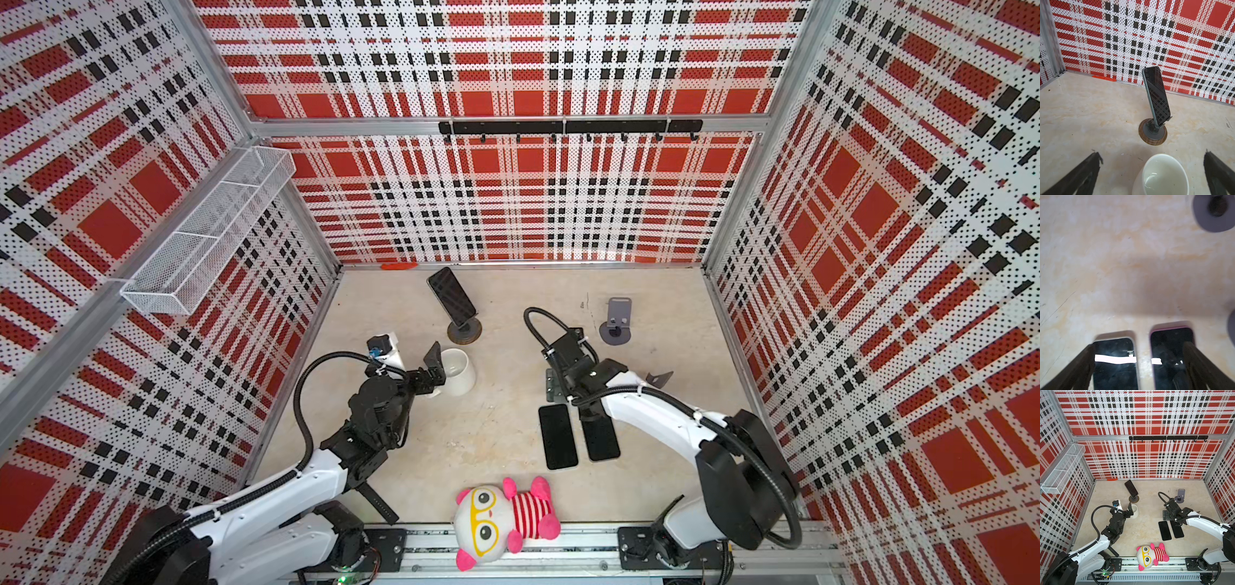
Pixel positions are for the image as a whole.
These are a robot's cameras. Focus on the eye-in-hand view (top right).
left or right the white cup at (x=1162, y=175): right
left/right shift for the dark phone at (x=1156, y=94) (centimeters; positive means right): 1.5
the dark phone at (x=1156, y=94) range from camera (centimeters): 29.1
